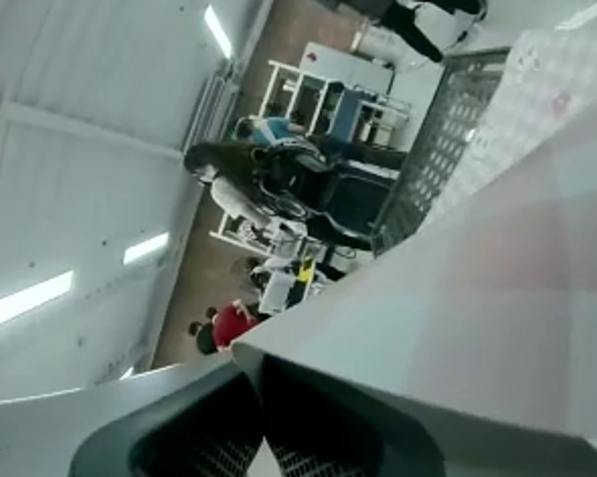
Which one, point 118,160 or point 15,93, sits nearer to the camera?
point 15,93

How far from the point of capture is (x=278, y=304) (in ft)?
9.293

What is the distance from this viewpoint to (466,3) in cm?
199.0

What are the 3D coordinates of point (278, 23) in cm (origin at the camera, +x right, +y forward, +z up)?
(-27.4, 440.4, 360.0)

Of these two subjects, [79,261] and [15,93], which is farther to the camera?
[79,261]

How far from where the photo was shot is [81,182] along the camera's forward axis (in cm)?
253.8

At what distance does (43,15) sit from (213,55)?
3210mm

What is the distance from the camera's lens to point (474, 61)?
66.3cm

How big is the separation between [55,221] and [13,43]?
1626mm

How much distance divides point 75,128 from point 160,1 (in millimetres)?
1679

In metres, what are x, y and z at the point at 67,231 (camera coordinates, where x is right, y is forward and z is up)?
(-2.293, 2.573, 0.032)

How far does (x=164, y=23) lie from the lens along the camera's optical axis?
8.948 ft

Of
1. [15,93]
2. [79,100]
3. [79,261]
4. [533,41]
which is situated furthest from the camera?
[79,261]

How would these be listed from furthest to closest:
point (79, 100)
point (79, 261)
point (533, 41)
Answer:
point (79, 261), point (79, 100), point (533, 41)

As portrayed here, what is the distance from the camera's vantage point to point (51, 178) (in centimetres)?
211.9

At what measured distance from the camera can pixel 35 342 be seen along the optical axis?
8.273 feet

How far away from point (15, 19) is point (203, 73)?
3.227 m

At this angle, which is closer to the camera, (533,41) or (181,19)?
(533,41)

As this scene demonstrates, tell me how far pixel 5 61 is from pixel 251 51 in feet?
13.148

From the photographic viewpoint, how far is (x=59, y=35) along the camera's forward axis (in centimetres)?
157.7

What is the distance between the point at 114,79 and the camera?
7.903 ft

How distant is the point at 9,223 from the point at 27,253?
40.7 centimetres

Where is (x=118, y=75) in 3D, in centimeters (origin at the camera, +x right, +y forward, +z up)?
(-174.1, 242.9, 157.9)
